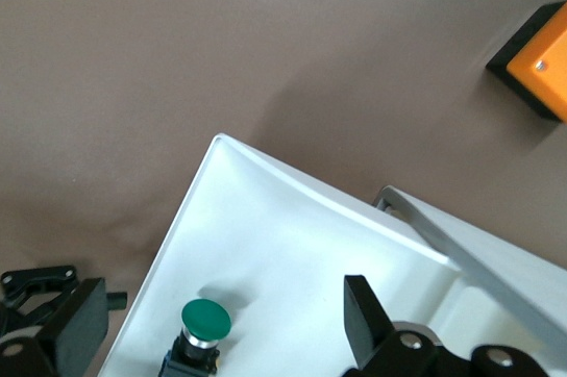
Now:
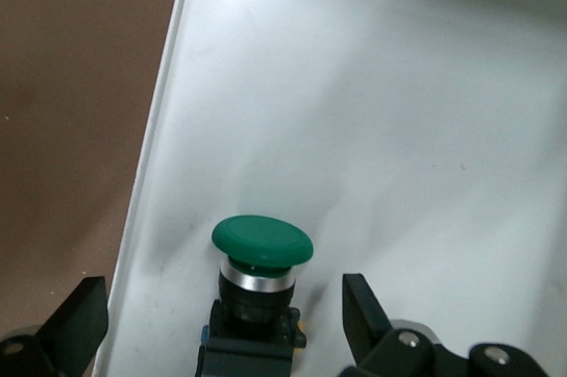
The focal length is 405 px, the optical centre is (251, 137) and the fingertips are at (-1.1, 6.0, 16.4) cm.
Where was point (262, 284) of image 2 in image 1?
[199, 343]
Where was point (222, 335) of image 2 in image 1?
[175, 360]
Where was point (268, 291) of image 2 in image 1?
[202, 347]
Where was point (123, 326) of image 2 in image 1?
[121, 346]
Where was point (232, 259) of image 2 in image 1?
[188, 328]
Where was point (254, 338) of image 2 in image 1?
[190, 365]
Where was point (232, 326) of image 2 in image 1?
[182, 357]
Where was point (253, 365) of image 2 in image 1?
out of view
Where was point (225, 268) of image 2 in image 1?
[184, 329]
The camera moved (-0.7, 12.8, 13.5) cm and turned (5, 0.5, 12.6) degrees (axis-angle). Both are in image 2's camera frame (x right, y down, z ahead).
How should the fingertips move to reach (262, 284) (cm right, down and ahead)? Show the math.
In image 1: (199, 343)
Lens distortion: small
Without the rotation = (199, 343) rotated by (-5, -0.5, -12.6) degrees = (245, 397)
Disparity in y = 397 - 284 = 113 px
Pixels from centre = 397 - 137 = 260 px
Depth = (focal length · move down - pixels from centre · move ahead) / disparity = (405 · 12.8 - 260 · 13.5) / 113 = (5184 - 3510) / 113 = 1674 / 113 = 14.8 cm
Right of the camera = (x - centre x) · depth / focal length = (262 - 251) · 14.8 / 405 = 0.4 cm
Down from the camera = (y - centre y) · depth / focal length = (284 - 137) · 14.8 / 405 = 5.4 cm
Offset = (right, down, depth) - fingertips = (0.4, 5.4, 14.8) - (-1.1, 6.0, 16.4) = (1.5, -0.6, -1.6) cm
Between the fingers? yes
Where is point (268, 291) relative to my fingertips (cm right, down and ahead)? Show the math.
In image 1: (202, 347)
Lens distortion: small
Without the rotation = (202, 347) rotated by (-5, -0.5, -12.6) degrees = (249, 400)
Disparity in y = 400 - 291 = 109 px
Pixels from centre = 400 - 137 = 263 px
Depth = (focal length · move down - pixels from centre · move ahead) / disparity = (405 · 12.8 - 263 · 13.5) / 109 = (5184 - 3550.5) / 109 = 1633.5 / 109 = 15.0 cm
Right of the camera = (x - centre x) · depth / focal length = (268 - 251) · 15.0 / 405 = 0.6 cm
Down from the camera = (y - centre y) · depth / focal length = (291 - 137) · 15.0 / 405 = 5.7 cm
Offset = (right, down, depth) - fingertips = (0.6, 5.7, 15.0) - (-1.1, 6.0, 16.4) = (1.7, -0.3, -1.4) cm
Between the fingers? yes
